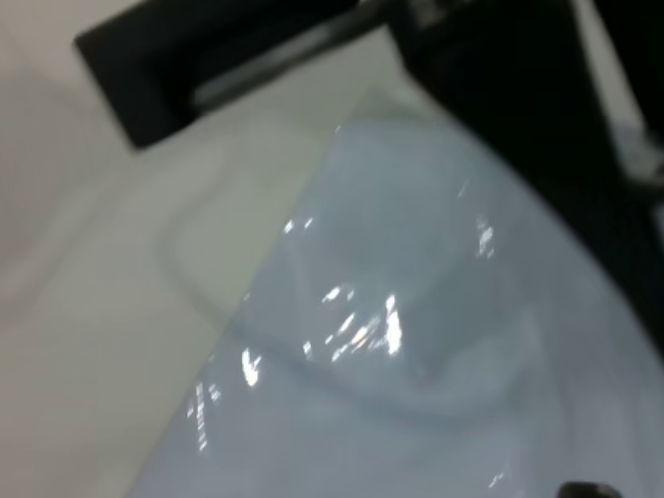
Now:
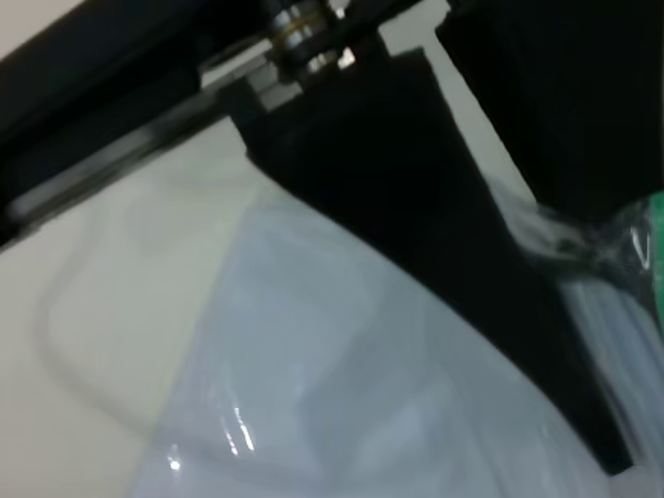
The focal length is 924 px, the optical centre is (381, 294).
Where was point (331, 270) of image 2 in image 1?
[477, 230]
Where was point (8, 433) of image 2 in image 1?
[156, 371]
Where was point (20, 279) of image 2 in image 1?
[171, 226]
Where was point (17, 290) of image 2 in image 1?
[168, 236]
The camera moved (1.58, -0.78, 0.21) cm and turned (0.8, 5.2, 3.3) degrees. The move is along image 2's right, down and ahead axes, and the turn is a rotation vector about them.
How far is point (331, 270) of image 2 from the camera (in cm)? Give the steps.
Match in image 1: (477, 230)
Lens distortion: small
Corrected for the turn = (477, 230) rotated by (-0.8, -5.2, -3.3) degrees = (389, 240)
Parallax in x = 389 - 331 = 58 px
Pixels from centre = 389 - 381 = 8 px
Depth = (focal length · move right - pixels from centre · move ahead) / parallax = (924 · 1.58 - 8 · 0.21) / 58 = (1459.92 - 1.68) / 58 = 1458.24 / 58 = 25.1 cm
